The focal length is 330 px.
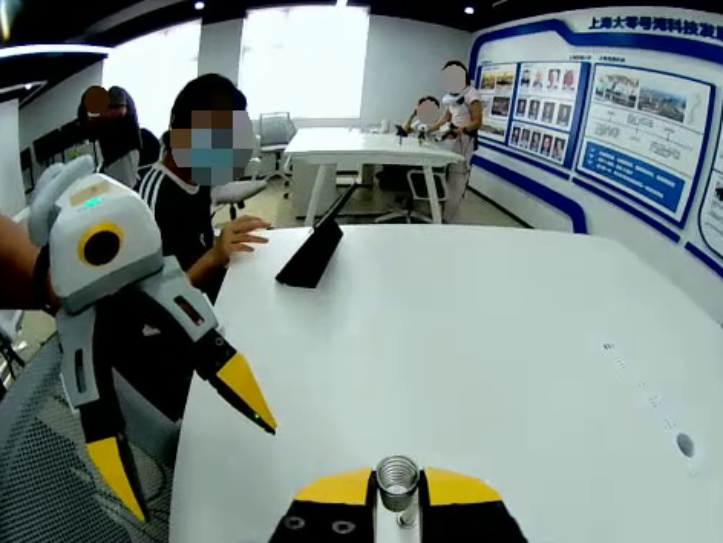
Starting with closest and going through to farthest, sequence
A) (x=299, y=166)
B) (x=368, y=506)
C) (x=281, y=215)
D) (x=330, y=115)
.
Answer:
1. (x=368, y=506)
2. (x=299, y=166)
3. (x=281, y=215)
4. (x=330, y=115)

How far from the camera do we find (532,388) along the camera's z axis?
32.9 cm

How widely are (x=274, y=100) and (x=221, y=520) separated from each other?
15.703 feet

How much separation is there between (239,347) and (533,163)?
3378 mm

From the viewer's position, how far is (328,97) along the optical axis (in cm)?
409.1

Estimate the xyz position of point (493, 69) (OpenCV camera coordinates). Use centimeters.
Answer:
(158.5, -269.7, 334.4)

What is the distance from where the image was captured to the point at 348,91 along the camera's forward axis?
4.074 meters

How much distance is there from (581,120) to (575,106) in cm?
16.7

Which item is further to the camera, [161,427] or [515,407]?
[515,407]

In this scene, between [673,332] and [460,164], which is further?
[460,164]

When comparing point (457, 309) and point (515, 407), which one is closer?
point (515, 407)

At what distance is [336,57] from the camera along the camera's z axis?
3.801 meters

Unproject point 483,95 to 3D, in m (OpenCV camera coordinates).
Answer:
(1.545, -2.452, 3.704)

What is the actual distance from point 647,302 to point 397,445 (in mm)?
677

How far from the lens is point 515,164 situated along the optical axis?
3.216 metres

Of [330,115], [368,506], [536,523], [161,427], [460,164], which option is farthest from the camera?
[330,115]

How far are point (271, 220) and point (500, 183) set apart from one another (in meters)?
2.644

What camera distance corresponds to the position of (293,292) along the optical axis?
50.2 cm

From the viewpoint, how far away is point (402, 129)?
3157mm

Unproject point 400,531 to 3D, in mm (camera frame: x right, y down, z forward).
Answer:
(25, 205, 194)

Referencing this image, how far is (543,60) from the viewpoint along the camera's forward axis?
243.2 centimetres

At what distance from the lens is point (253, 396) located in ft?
0.533

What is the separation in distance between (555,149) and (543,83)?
0.780 m
